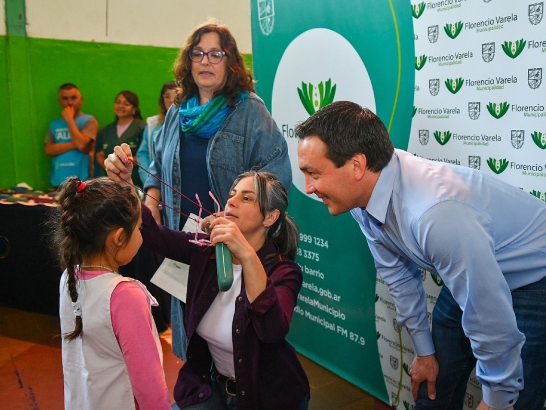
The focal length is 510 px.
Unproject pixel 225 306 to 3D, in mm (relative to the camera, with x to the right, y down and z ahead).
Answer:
(-170, 365, 1848)

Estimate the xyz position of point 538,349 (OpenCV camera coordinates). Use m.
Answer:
(0.86, 0.47, 1.66)

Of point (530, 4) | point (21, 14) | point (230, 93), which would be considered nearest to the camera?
point (530, 4)

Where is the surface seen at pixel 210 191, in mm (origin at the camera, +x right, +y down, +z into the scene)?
(-282, -63, 2316)

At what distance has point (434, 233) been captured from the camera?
1.47 metres

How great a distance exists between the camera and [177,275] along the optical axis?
2.25 m

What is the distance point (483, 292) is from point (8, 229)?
3897mm

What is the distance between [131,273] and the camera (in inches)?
148

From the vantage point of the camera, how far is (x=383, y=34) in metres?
2.61

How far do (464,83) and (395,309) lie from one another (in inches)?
48.4

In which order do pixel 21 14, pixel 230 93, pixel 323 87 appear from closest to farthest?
pixel 230 93
pixel 323 87
pixel 21 14

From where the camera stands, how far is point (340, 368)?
10.6 ft

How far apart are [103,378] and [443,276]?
1.05 meters

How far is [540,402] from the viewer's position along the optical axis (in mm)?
1724

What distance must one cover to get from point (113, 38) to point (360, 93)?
442 centimetres

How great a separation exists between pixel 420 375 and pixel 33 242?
10.9 ft

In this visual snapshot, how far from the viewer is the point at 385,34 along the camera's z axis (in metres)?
2.60

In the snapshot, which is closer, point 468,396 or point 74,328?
point 74,328

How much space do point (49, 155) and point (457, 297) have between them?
5.23 meters

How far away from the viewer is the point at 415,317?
6.48 ft

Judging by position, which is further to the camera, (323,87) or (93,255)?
(323,87)

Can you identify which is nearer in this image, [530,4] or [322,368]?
[530,4]

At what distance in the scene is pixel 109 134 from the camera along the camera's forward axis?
5523mm
